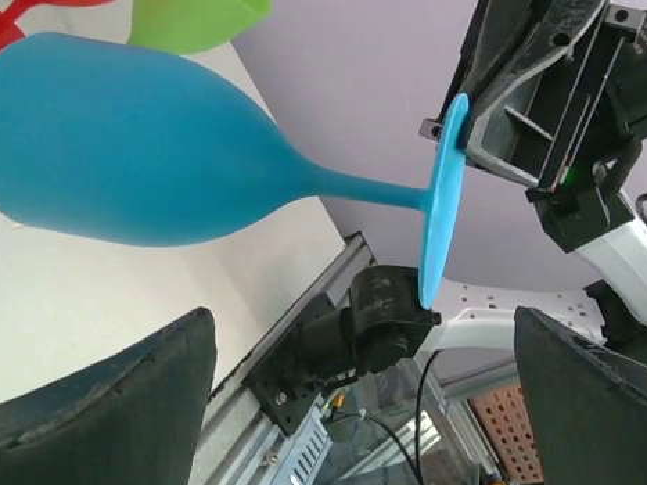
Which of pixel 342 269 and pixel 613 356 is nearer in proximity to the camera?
pixel 613 356

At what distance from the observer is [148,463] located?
0.11 meters

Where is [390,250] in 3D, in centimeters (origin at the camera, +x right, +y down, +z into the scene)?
(10.6, 1.2, 85.1)

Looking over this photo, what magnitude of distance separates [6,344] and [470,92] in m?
0.30

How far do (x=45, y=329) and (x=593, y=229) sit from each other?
14.71 inches

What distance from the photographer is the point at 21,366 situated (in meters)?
0.33

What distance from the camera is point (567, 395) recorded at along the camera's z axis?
4.14 inches

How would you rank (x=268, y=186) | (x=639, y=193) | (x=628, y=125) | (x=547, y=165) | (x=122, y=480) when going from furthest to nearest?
(x=639, y=193) > (x=628, y=125) > (x=547, y=165) > (x=268, y=186) > (x=122, y=480)

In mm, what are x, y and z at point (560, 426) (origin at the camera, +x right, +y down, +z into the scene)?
(50, 39, 109)

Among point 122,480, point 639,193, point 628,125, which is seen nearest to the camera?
point 122,480

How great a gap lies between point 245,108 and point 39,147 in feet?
0.25

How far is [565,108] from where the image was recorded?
250 millimetres

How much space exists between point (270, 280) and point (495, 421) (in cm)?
56.4

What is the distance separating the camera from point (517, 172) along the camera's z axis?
0.23m

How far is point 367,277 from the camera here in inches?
20.36

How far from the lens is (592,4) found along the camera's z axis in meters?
0.23

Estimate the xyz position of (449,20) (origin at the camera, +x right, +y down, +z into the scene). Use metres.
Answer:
(0.169, -0.298, 0.714)

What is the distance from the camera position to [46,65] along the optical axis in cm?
20.8

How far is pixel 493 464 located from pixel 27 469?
98.4 centimetres

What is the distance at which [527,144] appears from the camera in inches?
9.94

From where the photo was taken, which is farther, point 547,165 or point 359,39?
point 359,39

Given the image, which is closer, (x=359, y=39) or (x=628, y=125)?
(x=628, y=125)

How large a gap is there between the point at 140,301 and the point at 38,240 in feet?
0.28
